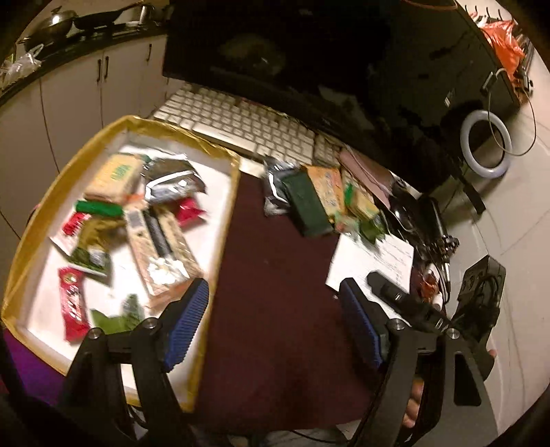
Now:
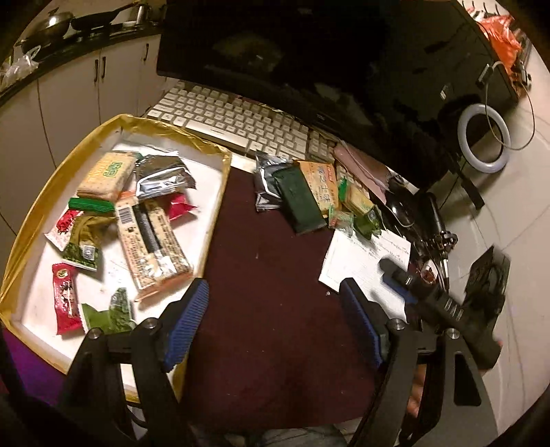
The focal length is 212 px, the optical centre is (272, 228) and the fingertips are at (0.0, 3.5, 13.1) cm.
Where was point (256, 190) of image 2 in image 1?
[265, 194]
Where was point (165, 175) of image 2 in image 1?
[175, 179]
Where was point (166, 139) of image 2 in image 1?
[173, 141]
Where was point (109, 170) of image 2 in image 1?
[117, 172]
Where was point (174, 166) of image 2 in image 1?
[183, 170]
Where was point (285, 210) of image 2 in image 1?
[293, 215]
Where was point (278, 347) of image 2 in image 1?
[281, 348]
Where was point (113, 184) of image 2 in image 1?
[121, 187]
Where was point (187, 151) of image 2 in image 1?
[195, 154]
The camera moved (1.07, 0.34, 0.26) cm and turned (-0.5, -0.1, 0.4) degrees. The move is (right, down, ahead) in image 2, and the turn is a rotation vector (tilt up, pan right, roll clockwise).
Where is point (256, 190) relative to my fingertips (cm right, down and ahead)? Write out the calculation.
Match in image 1: (265, 194)
Lens distortion: small
Corrected for the turn = (265, 194) rotated by (0.5, 0.1, -0.4) degrees = (265, 192)
Disparity in x = 265 - 256 = 9 px, too small to triangulate
Estimated depth ~ 27.5 cm
Right of the camera = (x - centre x) * depth / focal length = (256 - 272) * 27.5 / 212 = -2.1 cm
Down from the camera = (y - centre y) * depth / focal length = (190 - 228) * 27.5 / 212 = -4.9 cm
Offset = (right, down, depth) - fingertips = (-2.1, -4.9, 27.5) - (0.0, 3.5, 13.1) = (-2.1, -8.4, 14.4) cm
Between the fingers? no
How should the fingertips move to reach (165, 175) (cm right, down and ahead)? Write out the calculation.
Match in image 1: (175, 179)
Lens distortion: too large to triangulate
Estimated depth ~ 19.2 cm
Right of the camera ~ -11.0 cm
Down from the camera ~ -5.4 cm
Offset = (right, down, depth) - fingertips = (-11.0, -5.4, 19.2) - (0.0, 3.5, 13.1) = (-11.0, -8.9, 6.1) cm
Between the fingers? no
